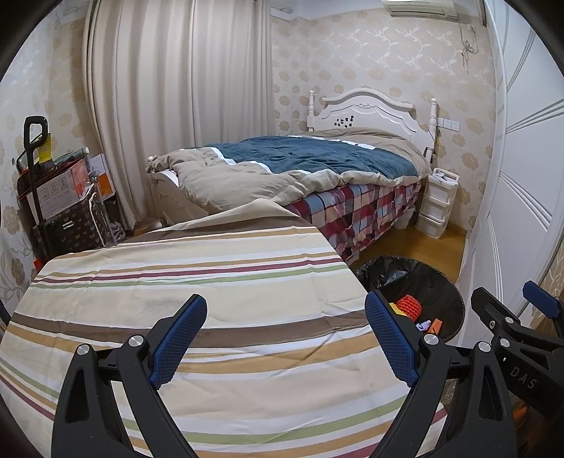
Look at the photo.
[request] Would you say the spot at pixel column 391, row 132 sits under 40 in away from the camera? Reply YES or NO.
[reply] NO
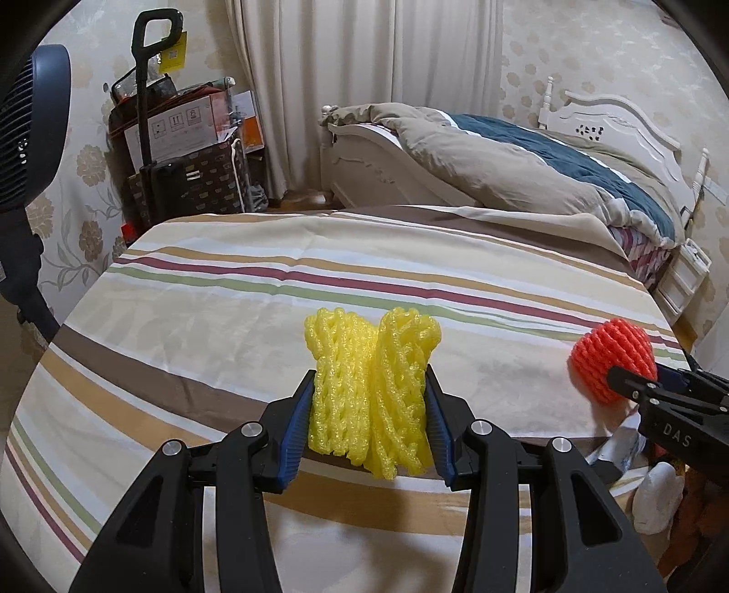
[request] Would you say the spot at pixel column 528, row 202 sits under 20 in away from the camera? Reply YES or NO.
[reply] YES
